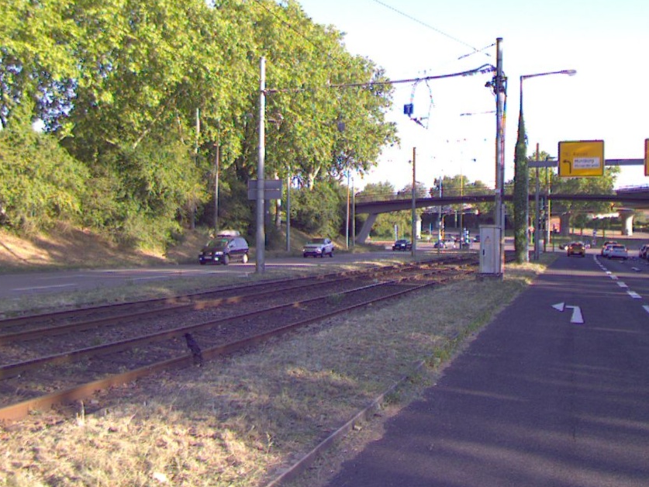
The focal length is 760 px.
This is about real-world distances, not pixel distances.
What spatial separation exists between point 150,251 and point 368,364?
139ft

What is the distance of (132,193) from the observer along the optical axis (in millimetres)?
50394

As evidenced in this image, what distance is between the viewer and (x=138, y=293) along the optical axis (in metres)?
18.9

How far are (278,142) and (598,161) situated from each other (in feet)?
115

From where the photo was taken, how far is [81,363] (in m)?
9.50

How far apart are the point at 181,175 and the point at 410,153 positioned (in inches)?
701

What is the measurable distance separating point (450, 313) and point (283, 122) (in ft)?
193

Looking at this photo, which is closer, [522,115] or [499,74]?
[499,74]

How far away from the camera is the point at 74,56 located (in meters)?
38.4

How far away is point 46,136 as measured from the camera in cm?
4302

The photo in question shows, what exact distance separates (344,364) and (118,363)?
101 inches

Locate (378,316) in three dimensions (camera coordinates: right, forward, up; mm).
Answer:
(909, 12775, -1180)

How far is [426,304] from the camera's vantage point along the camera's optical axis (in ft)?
50.3

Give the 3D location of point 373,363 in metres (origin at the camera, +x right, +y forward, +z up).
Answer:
(0.52, 8.16, -1.23)

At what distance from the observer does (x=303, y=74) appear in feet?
209

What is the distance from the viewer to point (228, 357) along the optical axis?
347 inches

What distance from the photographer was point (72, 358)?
9.62 m

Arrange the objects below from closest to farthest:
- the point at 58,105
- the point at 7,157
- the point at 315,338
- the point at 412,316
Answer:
the point at 315,338 < the point at 412,316 < the point at 7,157 < the point at 58,105

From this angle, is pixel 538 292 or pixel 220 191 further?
pixel 220 191

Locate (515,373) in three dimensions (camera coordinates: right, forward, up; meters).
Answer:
(2.18, 8.71, -1.42)

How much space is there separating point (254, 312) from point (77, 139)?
4142cm

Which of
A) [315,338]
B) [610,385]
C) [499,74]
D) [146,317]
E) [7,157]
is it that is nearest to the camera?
[610,385]
